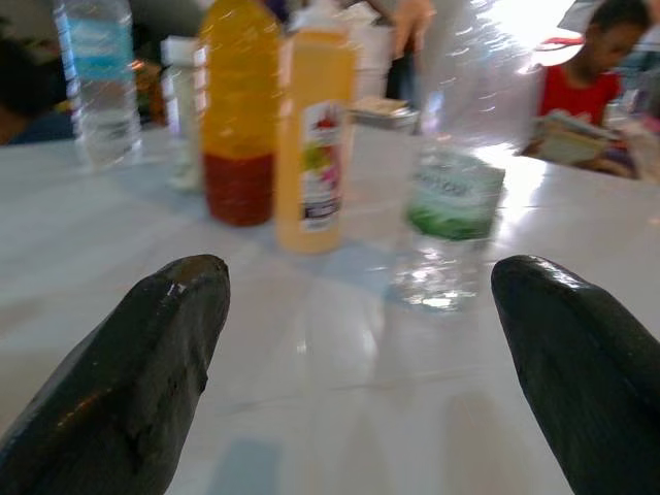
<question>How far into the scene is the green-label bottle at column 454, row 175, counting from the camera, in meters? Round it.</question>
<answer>About 0.23 m</answer>
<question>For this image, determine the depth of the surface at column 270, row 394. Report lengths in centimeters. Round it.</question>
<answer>About 19 cm</answer>
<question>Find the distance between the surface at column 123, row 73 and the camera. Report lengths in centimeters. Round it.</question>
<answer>About 43 cm</answer>
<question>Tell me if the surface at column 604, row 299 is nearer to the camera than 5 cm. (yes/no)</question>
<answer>No</answer>
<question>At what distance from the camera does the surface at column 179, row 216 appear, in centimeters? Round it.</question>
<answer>About 36 cm</answer>
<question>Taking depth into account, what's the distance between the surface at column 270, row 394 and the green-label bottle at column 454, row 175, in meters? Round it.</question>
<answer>About 0.15 m</answer>
